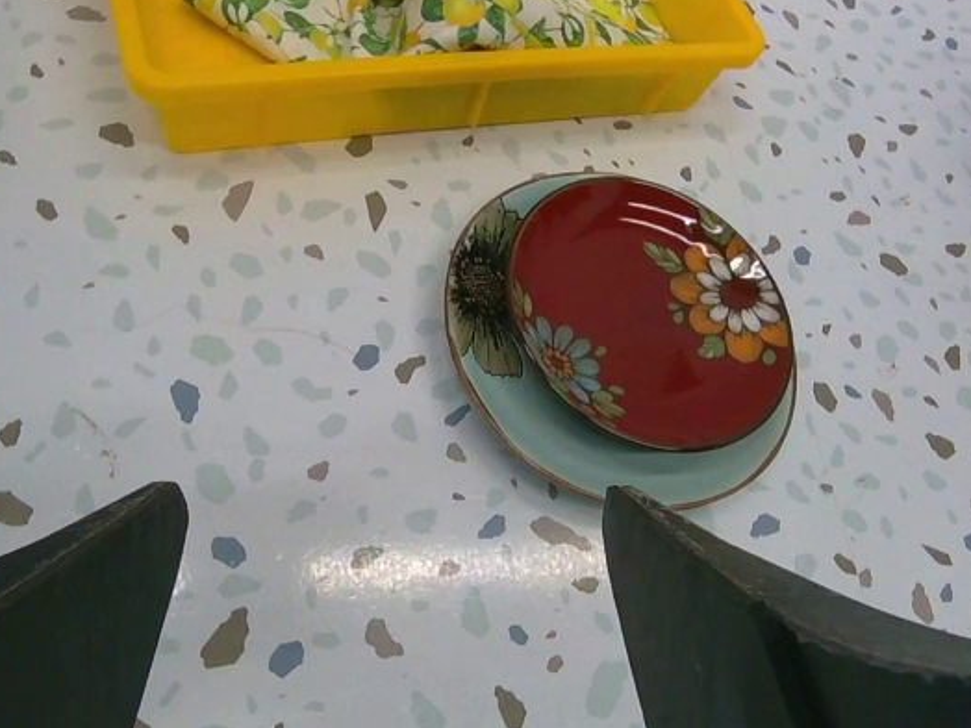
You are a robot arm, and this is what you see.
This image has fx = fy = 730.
From the camera's view, the yellow tray at [221, 97] is located, with respect to the hand, on the left.
For the green plate at [551, 436] and the red bowl at [649, 315], the object farther from the fingertips of the gripper is the red bowl.
Considering only the image's vertical axis, the way the yellow tray at [221, 97] lies from the red bowl at [649, 315] is up.
